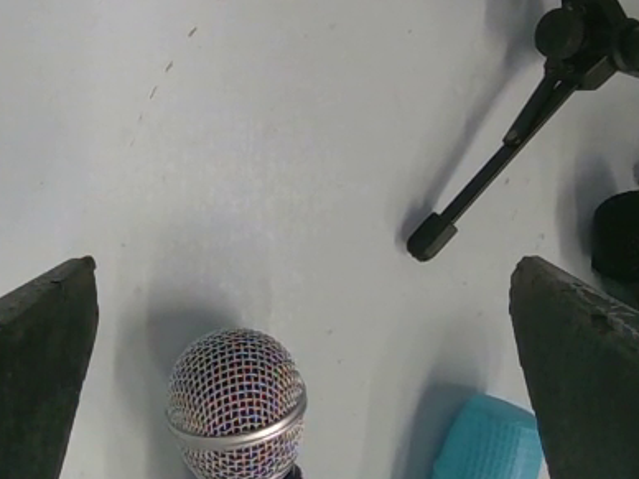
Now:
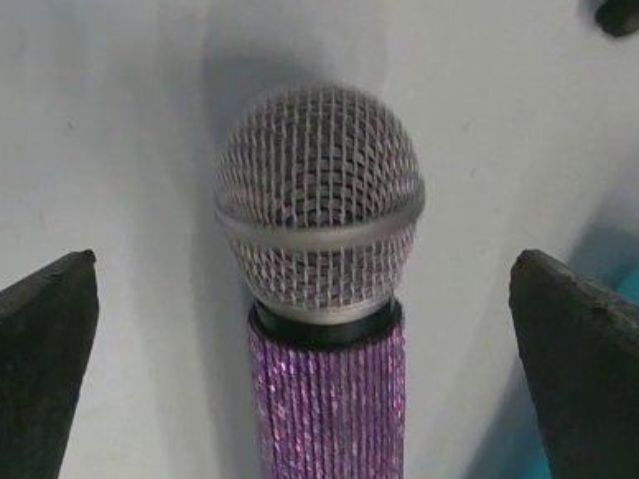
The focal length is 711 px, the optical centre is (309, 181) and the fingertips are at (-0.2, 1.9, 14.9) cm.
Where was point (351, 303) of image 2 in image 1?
[267, 476]
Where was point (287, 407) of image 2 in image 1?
out of view
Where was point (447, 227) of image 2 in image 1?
[326, 403]
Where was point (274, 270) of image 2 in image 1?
[213, 463]
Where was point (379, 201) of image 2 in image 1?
[278, 409]
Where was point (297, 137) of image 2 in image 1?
[220, 373]
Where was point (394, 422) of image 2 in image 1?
out of view
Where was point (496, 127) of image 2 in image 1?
[351, 328]
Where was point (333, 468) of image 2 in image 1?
out of view
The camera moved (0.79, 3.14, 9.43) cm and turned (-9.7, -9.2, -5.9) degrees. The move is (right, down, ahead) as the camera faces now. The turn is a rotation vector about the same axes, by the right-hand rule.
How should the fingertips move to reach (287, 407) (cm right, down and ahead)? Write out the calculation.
In image 1: out of view, so can't triangulate
Depth by eye ≈ 17.6 cm
Right of the camera = (x − centre x) × depth / focal length = (287 − 309) × 17.6 / 711 = -0.5 cm
Down from the camera = (y − centre y) × depth / focal length = (407 − 181) × 17.6 / 711 = 5.6 cm
Offset = (right, down, depth) − fingertips = (-0.5, 5.6, 17.6) − (-0.2, 1.9, 14.9) = (-0.3, 3.7, 2.7) cm
If I closed now, would that point be between the fingertips? no
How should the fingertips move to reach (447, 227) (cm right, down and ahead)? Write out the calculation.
In image 1: (326, 403)
Lens distortion: small
With the camera's turn undone = (326, 403) rotated by (9.7, 9.2, 5.9) degrees = (422, 285)
Parallax in y = 285 − 227 = 58 px
Pixels from centre = 285 − 181 = 104 px
Depth = (focal length × move down − pixels from centre × move ahead) / parallax = (711 × 3.14 − 104 × 9.43) / 58 = (2232.54 − 980.72) / 58 = 1251.82 / 58 = 21.6 cm
Right of the camera = (x − centre x) × depth / focal length = (447 − 309) × 21.6 / 711 = 4.2 cm
Down from the camera = (y − centre y) × depth / focal length = (227 − 181) × 21.6 / 711 = 1.4 cm
Offset = (right, down, depth) − fingertips = (4.2, 1.4, 21.6) − (-0.2, 1.9, 14.9) = (4.4, -0.5, 6.7) cm
If I closed now, would that point be between the fingertips? no
